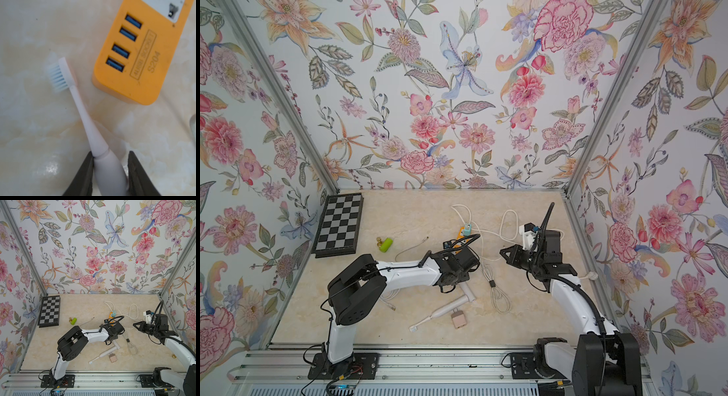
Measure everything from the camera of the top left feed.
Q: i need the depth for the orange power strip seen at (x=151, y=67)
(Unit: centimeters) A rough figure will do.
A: Its depth is about 7 centimeters.
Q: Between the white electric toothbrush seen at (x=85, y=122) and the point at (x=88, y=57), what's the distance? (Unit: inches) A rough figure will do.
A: Close to 2 inches.
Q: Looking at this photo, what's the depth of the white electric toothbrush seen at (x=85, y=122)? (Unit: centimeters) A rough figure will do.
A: 9 centimeters from the camera.
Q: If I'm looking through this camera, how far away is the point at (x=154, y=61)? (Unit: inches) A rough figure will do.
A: I'd estimate 3 inches.
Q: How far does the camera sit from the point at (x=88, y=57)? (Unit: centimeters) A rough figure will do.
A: Depth: 10 centimeters.
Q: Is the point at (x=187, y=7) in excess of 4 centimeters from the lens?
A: yep
